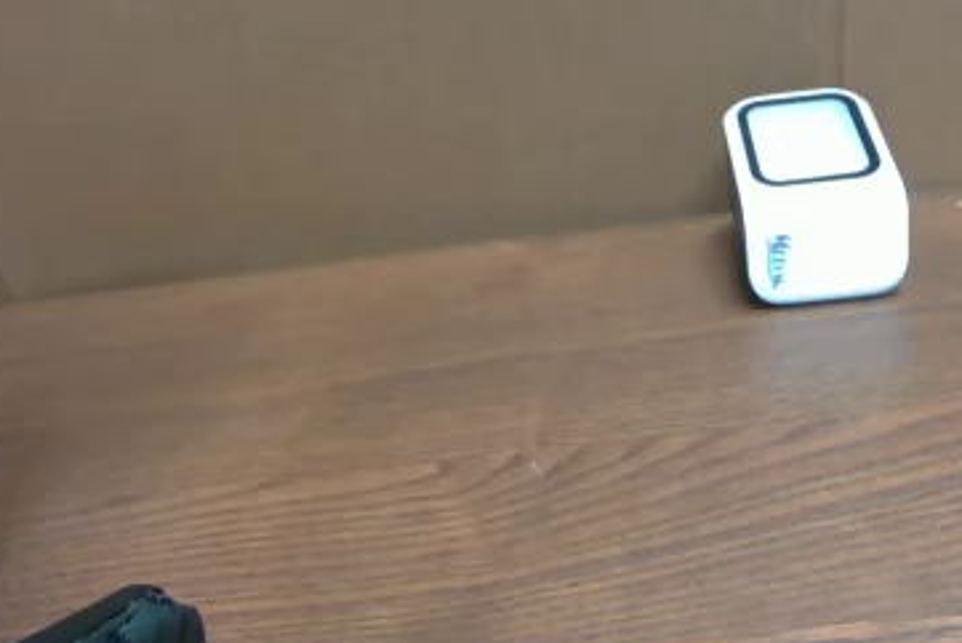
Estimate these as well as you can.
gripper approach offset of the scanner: 0.386 m
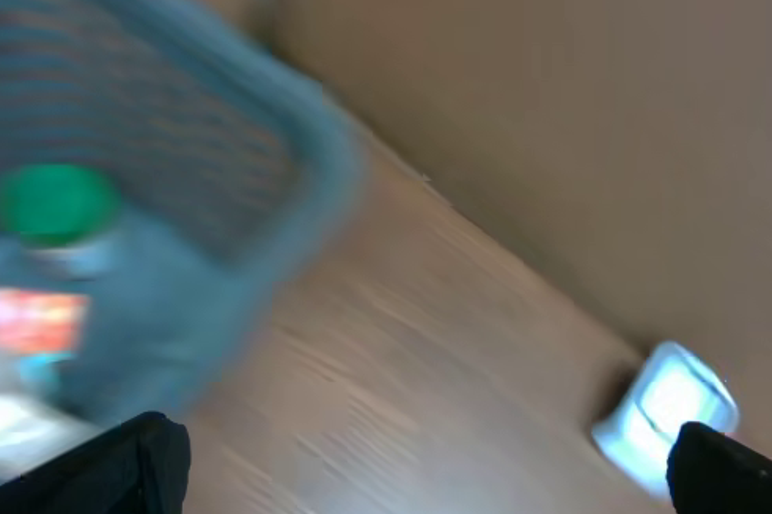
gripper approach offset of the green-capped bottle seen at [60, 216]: 0.297 m
